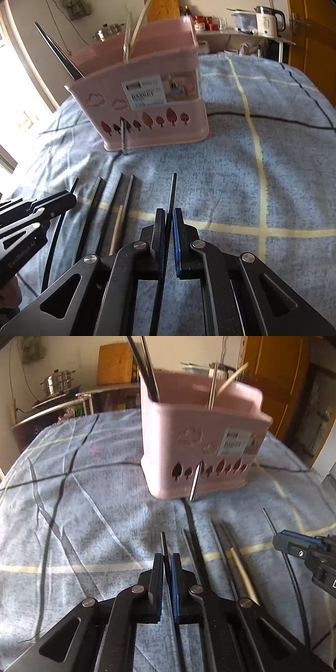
Between the pink basket @ (196, 439) and the metal utensil @ (194, 483), the one closer to the camera is the pink basket.
Of the pair point (256, 530) and point (144, 608), the one farther out is point (256, 530).
The pink basket @ (196, 439) lies at a distance from the blue checked cloth @ (71, 532) of about 16 cm.
By my estimate, point (183, 604) is 7 cm from the camera.
The distance between the camera and the blue checked cloth @ (71, 532) comes out to 15 cm.
The distance between the camera and point (276, 559) comes out to 14 cm.
The actual distance between the black chopstick @ (163, 545) and point (256, 530) is close to 11 cm.
The 3D distance between the metal utensil @ (194, 483) and point (276, 559) comes to 13 cm.
